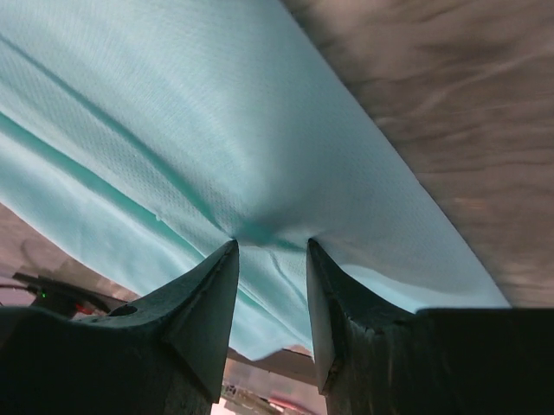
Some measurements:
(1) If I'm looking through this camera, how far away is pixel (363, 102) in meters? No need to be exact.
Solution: Looks like 0.09 meters.
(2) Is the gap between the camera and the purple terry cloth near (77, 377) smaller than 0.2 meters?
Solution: This image doesn't seem to have a purple terry cloth in it.
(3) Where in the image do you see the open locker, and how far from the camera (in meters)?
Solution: I can't see the open locker here.
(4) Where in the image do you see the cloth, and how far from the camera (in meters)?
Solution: (173, 130), 0.12 meters
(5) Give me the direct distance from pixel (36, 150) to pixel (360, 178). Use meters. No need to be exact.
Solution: It comes to 0.14 meters.
